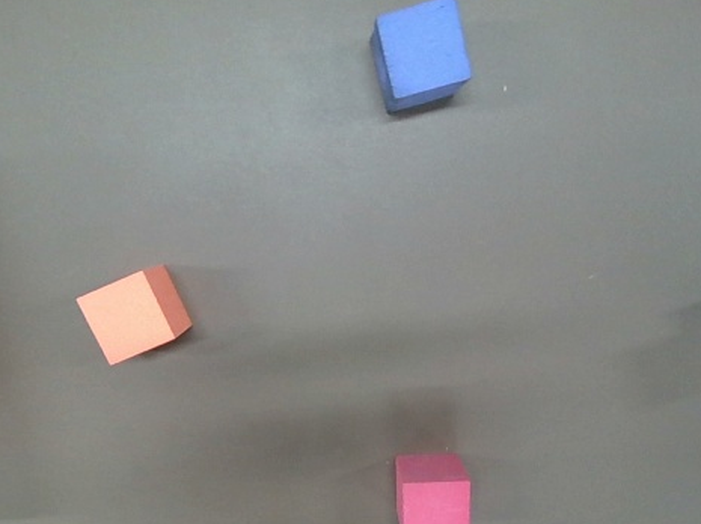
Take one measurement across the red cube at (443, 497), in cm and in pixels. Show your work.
Real size: about 6.3 cm
Endpoints: (397, 499), (471, 497)
Size in the image = sqrt((471 - 397)^2 + (499 - 497)^2) = 74 px
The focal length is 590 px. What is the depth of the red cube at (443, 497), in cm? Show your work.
Distance from the camera = focal length * real size / size in the image = 590 * 6.3 / 74 = 50.2 cm
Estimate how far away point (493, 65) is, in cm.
47.9
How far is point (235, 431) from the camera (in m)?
0.55
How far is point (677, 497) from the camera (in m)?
0.57
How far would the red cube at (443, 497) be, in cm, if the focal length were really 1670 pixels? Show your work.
Distance from the camera = focal length * real size / size in the image = 1670 * 6.3 / 74 = 142.2 cm
